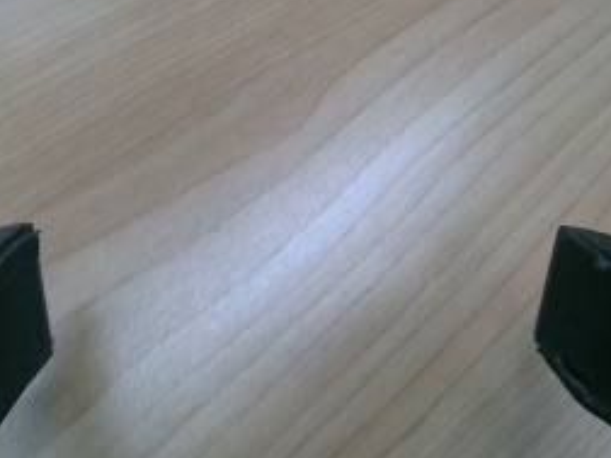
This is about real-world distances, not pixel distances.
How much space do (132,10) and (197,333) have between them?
0.300 ft

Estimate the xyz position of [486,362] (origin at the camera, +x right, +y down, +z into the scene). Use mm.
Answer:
(37, 28, 112)

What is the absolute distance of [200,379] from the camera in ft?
0.335

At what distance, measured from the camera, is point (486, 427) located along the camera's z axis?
0.106m

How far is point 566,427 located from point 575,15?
0.381 feet

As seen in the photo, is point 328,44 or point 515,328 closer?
point 515,328

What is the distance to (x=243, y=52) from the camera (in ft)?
0.457

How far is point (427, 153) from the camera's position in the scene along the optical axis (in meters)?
0.132

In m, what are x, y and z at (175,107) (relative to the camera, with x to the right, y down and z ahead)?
(-0.032, -0.030, 0.129)

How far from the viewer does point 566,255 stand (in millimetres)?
89

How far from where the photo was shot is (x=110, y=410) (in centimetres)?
9.7

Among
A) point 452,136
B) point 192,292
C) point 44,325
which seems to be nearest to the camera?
point 44,325

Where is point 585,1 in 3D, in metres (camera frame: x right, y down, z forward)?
(0.081, -0.066, 0.163)

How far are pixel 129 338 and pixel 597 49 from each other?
0.146 m

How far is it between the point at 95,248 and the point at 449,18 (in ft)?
0.376

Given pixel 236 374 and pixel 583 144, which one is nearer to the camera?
pixel 236 374

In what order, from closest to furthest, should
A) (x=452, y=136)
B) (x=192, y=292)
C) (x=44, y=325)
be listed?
(x=44, y=325), (x=192, y=292), (x=452, y=136)

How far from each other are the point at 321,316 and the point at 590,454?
59mm

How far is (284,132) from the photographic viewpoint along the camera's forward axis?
0.426 ft

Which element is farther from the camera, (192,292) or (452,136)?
(452,136)

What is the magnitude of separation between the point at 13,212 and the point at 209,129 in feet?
0.160

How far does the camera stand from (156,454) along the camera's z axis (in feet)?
0.313

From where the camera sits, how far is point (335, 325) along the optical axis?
0.111 meters
